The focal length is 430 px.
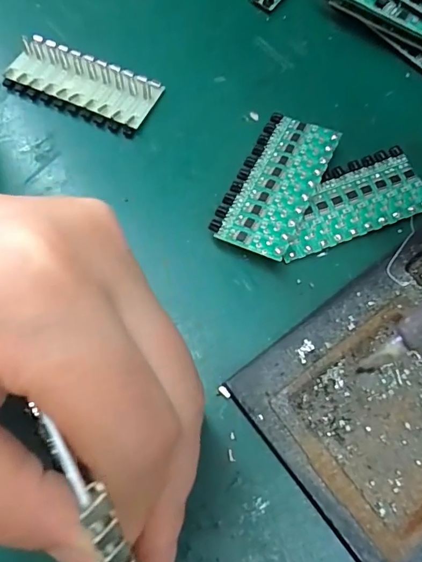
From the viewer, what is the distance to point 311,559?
15.9cm

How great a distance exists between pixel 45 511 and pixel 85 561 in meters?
0.016

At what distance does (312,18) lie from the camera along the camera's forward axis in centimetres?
25.8

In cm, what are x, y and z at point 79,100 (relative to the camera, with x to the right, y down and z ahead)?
(-6.8, -9.3, 22.1)

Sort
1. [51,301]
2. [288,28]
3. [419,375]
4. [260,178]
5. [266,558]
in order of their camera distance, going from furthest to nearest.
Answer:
[288,28]
[260,178]
[419,375]
[266,558]
[51,301]

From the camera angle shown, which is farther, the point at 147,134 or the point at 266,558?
the point at 147,134

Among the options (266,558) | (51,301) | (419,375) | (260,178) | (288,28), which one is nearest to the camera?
(51,301)

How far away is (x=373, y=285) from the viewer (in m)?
0.185

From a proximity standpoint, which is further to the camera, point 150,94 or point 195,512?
point 150,94

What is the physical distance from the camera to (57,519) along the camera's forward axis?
0.096 metres

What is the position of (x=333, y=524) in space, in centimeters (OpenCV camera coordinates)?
(4.4, 8.8, 15.4)

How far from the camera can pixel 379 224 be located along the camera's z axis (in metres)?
0.205

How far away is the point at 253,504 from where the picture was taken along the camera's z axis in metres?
0.165

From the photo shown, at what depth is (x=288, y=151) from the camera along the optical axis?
21.2cm

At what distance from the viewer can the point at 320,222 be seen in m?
0.204

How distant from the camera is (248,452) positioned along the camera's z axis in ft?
0.562

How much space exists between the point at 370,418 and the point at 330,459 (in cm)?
2.8

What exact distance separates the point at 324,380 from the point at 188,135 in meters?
0.141

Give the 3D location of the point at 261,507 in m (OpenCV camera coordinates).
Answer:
(0.019, 0.087, 0.164)

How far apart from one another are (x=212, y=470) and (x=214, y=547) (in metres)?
0.027

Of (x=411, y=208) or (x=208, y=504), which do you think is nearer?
(x=208, y=504)

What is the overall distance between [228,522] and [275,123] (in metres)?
0.185

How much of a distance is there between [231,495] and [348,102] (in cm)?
20.6
